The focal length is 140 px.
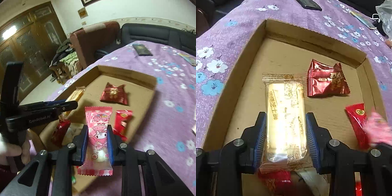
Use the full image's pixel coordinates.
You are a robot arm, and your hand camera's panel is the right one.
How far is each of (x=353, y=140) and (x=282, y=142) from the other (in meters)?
0.12

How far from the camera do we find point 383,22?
16.97 inches

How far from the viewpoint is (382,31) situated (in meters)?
0.44

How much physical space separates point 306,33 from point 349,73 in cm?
10.9

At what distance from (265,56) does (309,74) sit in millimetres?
73

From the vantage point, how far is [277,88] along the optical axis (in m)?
0.13

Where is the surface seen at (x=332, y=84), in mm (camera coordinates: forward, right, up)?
(189, 53, 19)

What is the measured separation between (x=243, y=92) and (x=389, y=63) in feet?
1.33

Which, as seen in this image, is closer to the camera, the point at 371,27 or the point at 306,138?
the point at 306,138

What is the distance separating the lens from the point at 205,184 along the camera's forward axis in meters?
0.05

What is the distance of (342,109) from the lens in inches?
7.75

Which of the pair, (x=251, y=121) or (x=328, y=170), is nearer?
(x=328, y=170)

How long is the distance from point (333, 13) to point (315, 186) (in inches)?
18.97

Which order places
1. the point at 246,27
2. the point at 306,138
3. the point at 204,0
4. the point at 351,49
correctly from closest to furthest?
the point at 306,138 → the point at 246,27 → the point at 351,49 → the point at 204,0

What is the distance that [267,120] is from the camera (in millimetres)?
116

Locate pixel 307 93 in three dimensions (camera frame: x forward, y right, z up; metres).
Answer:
(0.189, 0.018, 0.006)

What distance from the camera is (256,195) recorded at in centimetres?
10.8

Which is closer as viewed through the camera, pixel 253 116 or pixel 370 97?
pixel 253 116

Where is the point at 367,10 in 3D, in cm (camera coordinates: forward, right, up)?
(115.1, 81.7, 92.0)

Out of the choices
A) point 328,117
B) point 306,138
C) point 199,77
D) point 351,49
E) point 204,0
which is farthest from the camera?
point 204,0

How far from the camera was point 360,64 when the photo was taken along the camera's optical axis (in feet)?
0.84

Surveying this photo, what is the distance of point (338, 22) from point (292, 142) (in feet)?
1.30

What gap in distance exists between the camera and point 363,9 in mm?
1151
